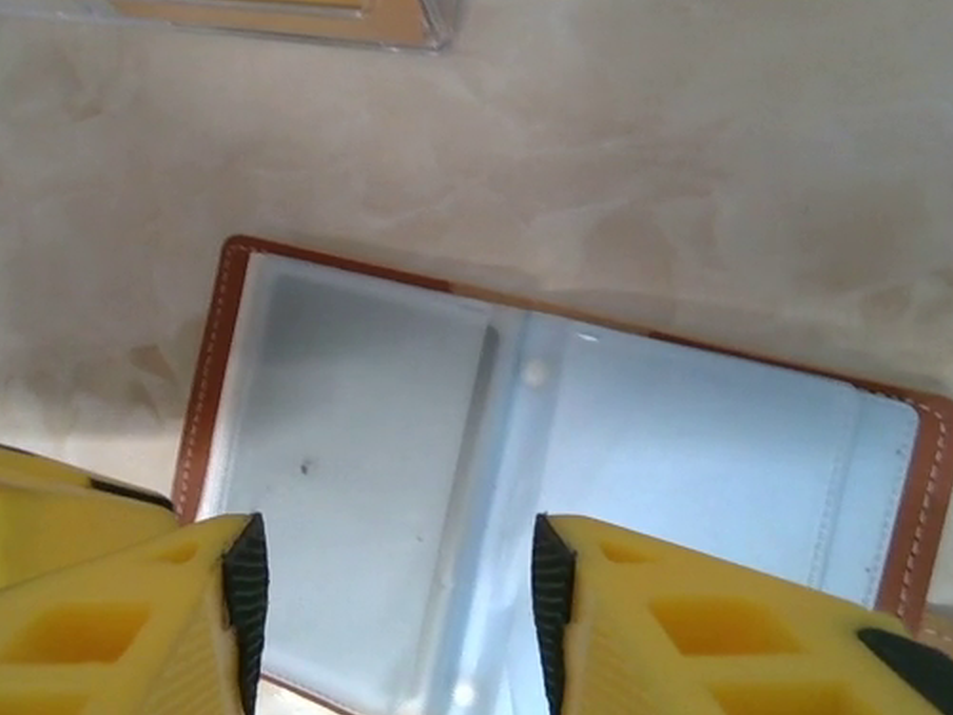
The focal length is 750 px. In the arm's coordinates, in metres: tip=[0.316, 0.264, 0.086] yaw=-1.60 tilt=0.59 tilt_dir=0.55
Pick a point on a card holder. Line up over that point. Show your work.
Card holder: at (402, 417)
Spot straight below the gripper: (508, 446)
Gap right in the picture ≈ -0.024 m
Gap up in the picture ≈ 0.004 m
Picture right, in the arm's axes = (cos(yaw), sin(yaw)) = (cos(-1.60), sin(-1.60)) = (-0.029, -1.000)
Picture up, in the arm's axes = (-sin(yaw), cos(yaw)) = (1.000, -0.029)
Move = gap right × picture right + gap up × picture up = -0.024 × (-0.029, -1.000) + 0.004 × (1.000, -0.029) = (0.005, 0.024) m
Goal = tip + move = (0.316, 0.264) + (0.005, 0.024) = (0.321, 0.288) m
Length of the move = √(0.005² + 0.024²) = 0.025 m
Lined up to begin with (within 0.02 m)? 0.025 ≥ 0.02, so no
